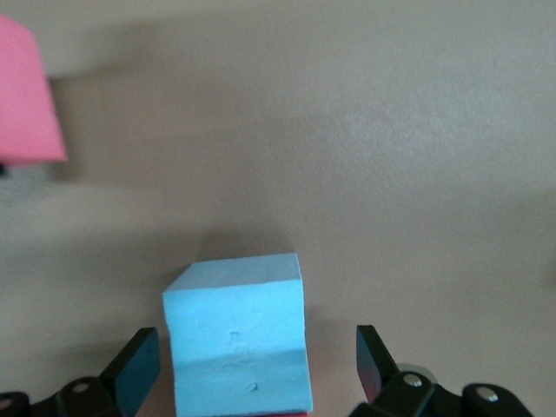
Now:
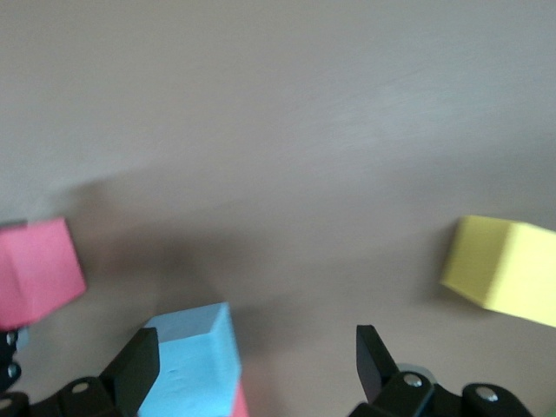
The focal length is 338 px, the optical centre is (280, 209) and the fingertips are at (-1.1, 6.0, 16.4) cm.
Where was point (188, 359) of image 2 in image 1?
[261, 316]
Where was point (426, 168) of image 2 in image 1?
out of view
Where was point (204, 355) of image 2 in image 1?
[285, 312]
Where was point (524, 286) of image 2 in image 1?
out of view
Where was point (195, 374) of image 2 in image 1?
[267, 341]
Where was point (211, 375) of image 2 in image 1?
[292, 345]
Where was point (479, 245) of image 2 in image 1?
out of view
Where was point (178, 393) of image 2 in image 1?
[239, 369]
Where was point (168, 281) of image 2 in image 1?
[220, 215]
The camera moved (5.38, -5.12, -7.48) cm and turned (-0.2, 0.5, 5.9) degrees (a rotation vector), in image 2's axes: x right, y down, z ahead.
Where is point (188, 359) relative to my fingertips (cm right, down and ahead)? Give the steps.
Match in image 1: (261, 316)
Lens distortion: small
With the camera's turn undone = (261, 316) rotated by (0.2, -0.5, -5.9) degrees = (269, 316)
Shift in x = 269 - 188 = 81 px
Pixels from centre = 269 - 280 = -11 px
Depth = (focal length * move right - pixels from centre * move ahead) / shift = (338 * 5.38 - (-11) * (-7.48)) / 81 = (1818.44 - 82.28) / 81 = 1736.16 / 81 = 21.4 cm
Right of the camera = (x - centre x) * depth / focal length = (188 - 280) * 21.4 / 338 = -5.8 cm
Down from the camera = (y - centre y) * depth / focal length = (359 - 209) * 21.4 / 338 = 9.5 cm
From the fingertips = (right, down, depth) - fingertips = (-5.8, 9.5, 21.4) - (-1.1, 6.0, 16.4) = (-4.7, 3.5, 5.0) cm
Would the fingertips close on that exact spot? no
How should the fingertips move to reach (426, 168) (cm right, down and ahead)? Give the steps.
Match in image 1: out of view, so can't triangulate
Estimated depth: about 27.2 cm
Right of the camera: about 11.9 cm
Down from the camera: about -3.4 cm
From the fingertips = (right, down, depth) - fingertips = (11.9, -3.4, 27.2) - (-1.1, 6.0, 16.4) = (13.0, -9.4, 10.8) cm
Would the fingertips close on that exact spot? no
